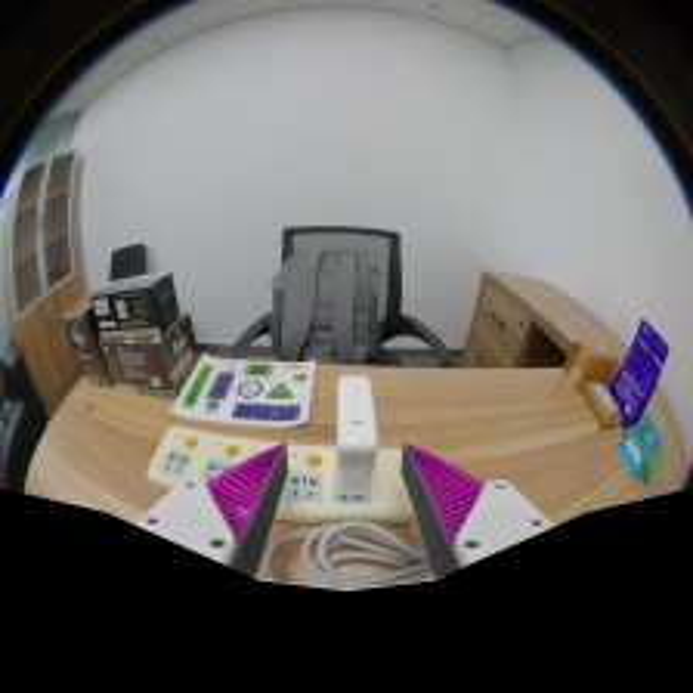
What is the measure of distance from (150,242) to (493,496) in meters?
1.841

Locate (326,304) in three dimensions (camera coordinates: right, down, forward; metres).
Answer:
(-0.058, -0.116, 0.764)

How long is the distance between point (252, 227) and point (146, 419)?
124.8 centimetres

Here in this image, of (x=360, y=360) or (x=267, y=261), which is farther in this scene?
(x=267, y=261)

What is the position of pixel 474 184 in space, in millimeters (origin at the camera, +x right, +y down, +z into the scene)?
(711, -897, 1179)

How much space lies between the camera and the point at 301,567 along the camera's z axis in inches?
6.59

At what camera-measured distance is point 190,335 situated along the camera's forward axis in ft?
1.190

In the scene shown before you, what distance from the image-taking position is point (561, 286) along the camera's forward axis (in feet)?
3.335

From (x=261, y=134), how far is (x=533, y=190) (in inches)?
59.72

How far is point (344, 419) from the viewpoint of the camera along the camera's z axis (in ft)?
0.597

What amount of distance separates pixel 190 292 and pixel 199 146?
0.891 meters

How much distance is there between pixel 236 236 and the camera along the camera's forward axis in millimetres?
1294

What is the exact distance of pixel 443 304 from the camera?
158.1cm

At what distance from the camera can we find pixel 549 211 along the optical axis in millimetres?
993

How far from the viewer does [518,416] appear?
0.334 metres

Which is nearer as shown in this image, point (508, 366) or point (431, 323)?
point (508, 366)

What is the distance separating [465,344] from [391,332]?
544mm

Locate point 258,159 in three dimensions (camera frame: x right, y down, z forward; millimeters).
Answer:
(-448, -941, 1072)

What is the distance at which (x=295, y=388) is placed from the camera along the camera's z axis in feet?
1.234

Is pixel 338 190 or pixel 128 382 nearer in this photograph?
pixel 128 382

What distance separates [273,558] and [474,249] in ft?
5.417

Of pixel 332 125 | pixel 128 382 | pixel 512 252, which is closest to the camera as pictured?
pixel 128 382

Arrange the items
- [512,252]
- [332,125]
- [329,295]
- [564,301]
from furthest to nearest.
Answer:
[512,252], [332,125], [564,301], [329,295]
